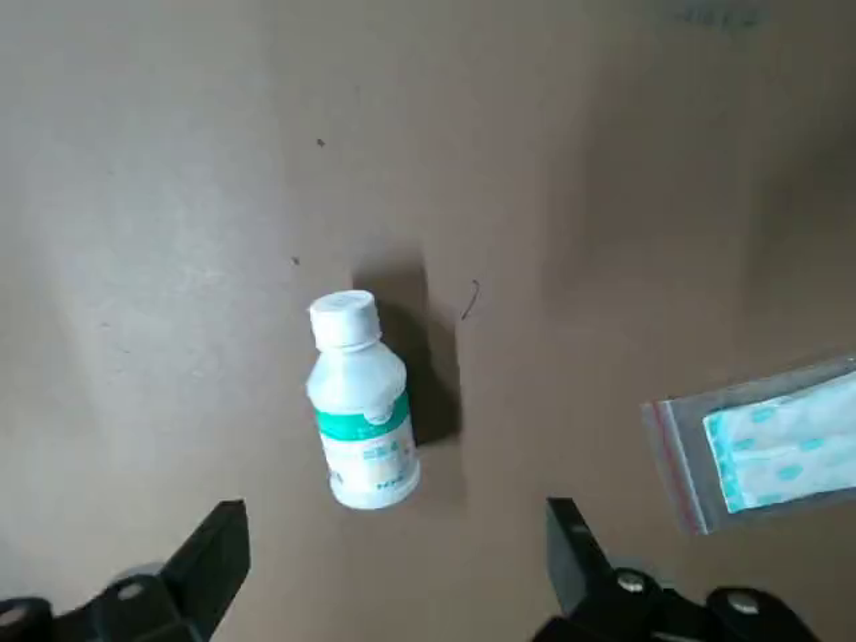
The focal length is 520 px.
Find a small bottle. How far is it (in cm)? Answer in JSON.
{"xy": [357, 380], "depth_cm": 22.6}
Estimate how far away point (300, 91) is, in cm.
21.7
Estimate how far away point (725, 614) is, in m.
0.088
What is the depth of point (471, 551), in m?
0.308
